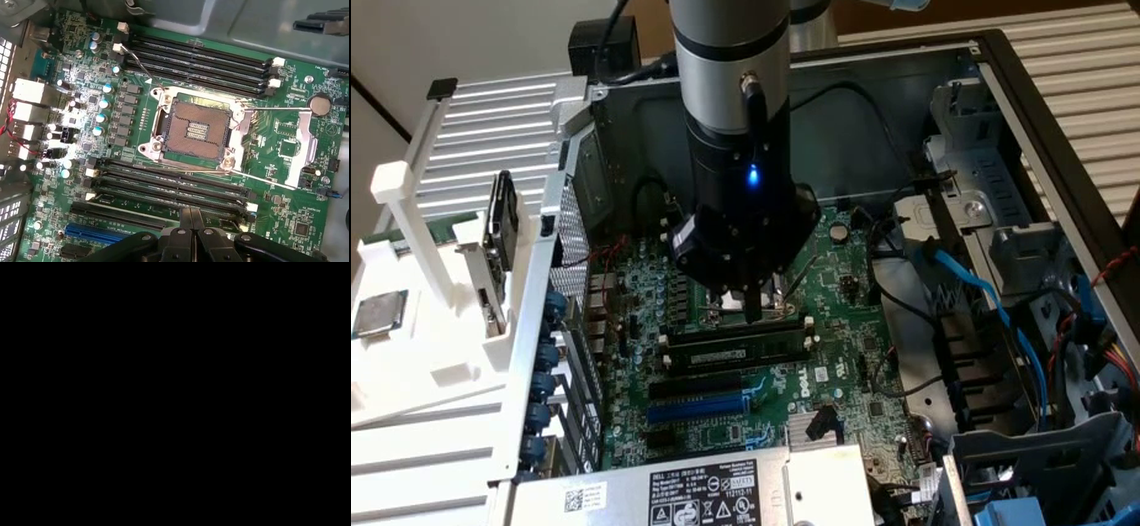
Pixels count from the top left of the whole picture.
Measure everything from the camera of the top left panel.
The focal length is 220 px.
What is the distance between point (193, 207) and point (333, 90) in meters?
0.182

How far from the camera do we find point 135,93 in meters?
0.207

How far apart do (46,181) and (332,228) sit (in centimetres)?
28.7

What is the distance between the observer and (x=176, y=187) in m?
0.205

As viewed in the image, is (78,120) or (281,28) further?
(78,120)

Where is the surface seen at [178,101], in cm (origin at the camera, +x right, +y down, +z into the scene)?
(0.4, -3.1, 20.9)

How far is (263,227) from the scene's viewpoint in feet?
0.682

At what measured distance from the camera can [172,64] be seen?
20.9cm

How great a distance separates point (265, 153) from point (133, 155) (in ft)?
0.430

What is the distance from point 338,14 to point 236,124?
13.6 centimetres

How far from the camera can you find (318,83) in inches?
8.42

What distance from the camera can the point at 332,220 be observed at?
0.211 metres

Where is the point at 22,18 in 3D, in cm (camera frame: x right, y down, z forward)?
(-11.5, -8.7, 16.1)

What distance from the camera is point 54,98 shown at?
20.2cm

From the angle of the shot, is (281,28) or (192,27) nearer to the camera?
(281,28)

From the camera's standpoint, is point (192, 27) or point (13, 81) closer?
point (13, 81)

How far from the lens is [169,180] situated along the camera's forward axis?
20.8 centimetres
